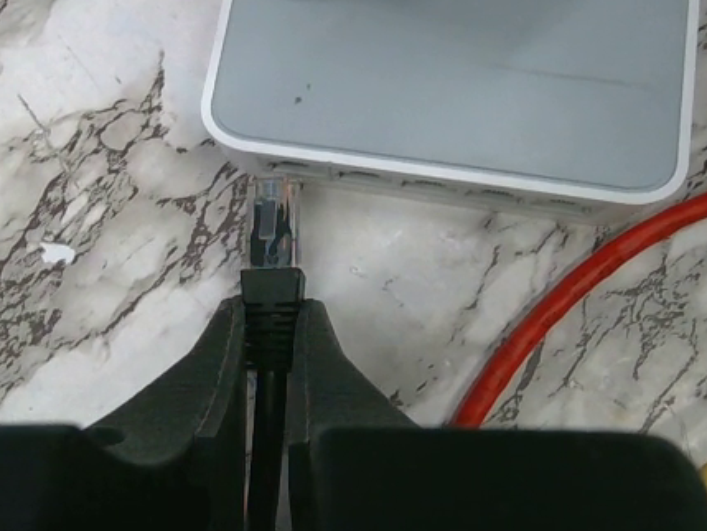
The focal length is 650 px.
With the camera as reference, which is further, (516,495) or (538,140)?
(538,140)

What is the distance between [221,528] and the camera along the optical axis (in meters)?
0.071

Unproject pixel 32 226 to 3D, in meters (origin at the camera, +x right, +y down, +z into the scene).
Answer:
(-0.082, -0.010, 0.159)

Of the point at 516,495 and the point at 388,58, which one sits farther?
the point at 388,58

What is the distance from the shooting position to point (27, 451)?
32mm

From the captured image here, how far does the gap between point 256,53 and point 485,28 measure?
5.0cm

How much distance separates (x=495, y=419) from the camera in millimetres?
151

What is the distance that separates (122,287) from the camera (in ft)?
0.513

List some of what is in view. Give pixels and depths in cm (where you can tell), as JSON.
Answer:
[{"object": "small grey-white box", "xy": [465, 63], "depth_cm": 13.9}, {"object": "red cable", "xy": [628, 249]}, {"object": "black cable plug", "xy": [272, 234]}]

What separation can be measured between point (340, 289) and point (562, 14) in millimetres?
79

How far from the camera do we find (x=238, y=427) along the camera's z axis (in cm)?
8.4

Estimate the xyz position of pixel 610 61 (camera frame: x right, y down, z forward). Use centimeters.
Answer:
(5.4, -4.3, 13.8)

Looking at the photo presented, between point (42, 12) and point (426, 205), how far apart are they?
0.116 metres

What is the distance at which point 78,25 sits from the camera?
0.545 ft

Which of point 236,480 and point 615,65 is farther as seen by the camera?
point 615,65

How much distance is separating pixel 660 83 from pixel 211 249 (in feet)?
0.349

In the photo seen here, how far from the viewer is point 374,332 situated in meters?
0.154

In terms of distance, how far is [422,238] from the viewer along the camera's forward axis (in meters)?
0.157
